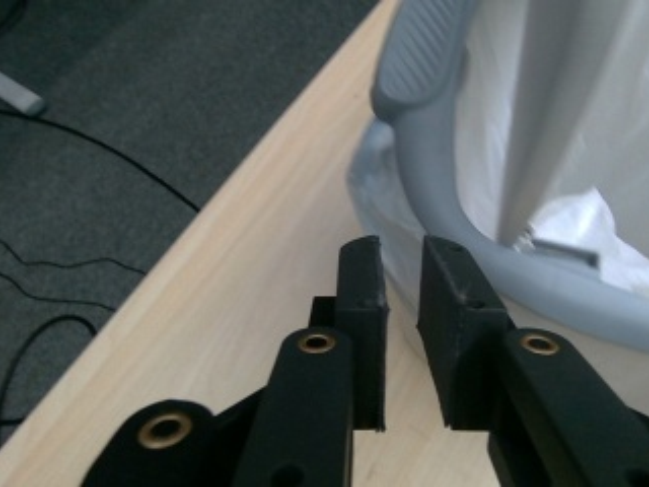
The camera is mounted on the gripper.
[request] What's the camera depth reading for the spot at (469, 386) (millimetres)? A rough figure will do.
[reply] 77
[request] Between the spot at (457, 248) and the spot at (11, 230), which is further from where the shot was taken?
[reply] spot at (11, 230)
[request] Could you estimate how far the spot at (203, 398) is from the camera (millimetres)? A rough figure will do.
[reply] 367
[request] Measure how far the spot at (282, 98) and the spot at (240, 356) are from each other. Give it in millimetres. A rough figure will do.
[reply] 1115
[request] Is the spot at (136, 199) more remote from the camera than the spot at (240, 356)? (yes/no)
[reply] Yes
[request] Distance of the spot at (282, 98) from the lens (millimetres)? A rough figure will do.
[reply] 1353
[request] I'm wondering how far the spot at (136, 199) is from the spot at (469, 386). Give it in millimetres. A rough figure will do.
[reply] 1312
